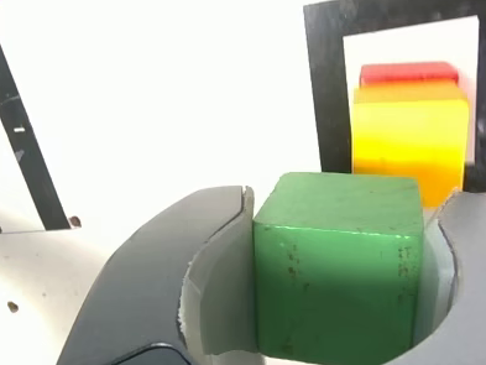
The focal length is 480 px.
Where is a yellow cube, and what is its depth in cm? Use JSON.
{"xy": [409, 125], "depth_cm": 17.0}
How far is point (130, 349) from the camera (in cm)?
7.5
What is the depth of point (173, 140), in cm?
27.7
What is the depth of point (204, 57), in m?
0.252
